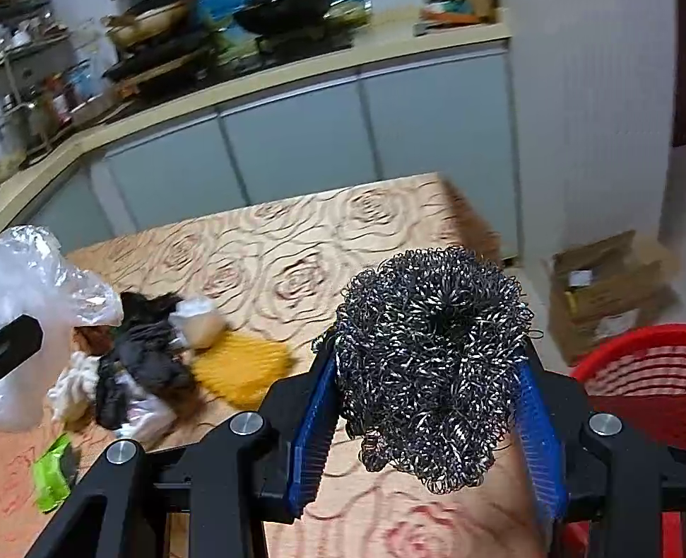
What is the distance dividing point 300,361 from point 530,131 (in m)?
0.886

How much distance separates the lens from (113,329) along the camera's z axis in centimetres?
37.5

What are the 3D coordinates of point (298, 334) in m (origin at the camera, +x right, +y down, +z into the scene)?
(-0.040, 0.048, 0.378)

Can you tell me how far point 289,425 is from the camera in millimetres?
82

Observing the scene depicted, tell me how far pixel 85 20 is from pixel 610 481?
1.873 metres

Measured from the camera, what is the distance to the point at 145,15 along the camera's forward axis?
974mm

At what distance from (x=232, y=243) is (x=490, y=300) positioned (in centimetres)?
46.4

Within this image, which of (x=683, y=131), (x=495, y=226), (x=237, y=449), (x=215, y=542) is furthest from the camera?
(x=683, y=131)

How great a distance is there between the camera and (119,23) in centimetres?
88.4

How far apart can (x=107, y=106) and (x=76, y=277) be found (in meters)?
1.413

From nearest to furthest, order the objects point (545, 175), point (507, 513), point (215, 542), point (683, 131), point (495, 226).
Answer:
point (215, 542)
point (507, 513)
point (545, 175)
point (495, 226)
point (683, 131)

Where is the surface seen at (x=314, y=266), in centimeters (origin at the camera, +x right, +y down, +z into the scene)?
(-2.9, -1.2, 45.2)

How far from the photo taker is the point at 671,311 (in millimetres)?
999

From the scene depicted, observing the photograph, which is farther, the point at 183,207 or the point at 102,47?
the point at 102,47

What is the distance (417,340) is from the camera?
10.7 cm

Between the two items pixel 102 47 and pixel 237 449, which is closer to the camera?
pixel 237 449

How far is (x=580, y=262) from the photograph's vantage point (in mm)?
977

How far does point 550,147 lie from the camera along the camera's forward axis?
2.874 feet

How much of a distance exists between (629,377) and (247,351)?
0.311 metres

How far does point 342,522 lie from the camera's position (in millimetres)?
237

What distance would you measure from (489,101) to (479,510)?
1.024m

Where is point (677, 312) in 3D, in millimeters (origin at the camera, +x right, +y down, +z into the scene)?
(955, 125, 987)

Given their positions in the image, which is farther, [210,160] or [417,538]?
[210,160]
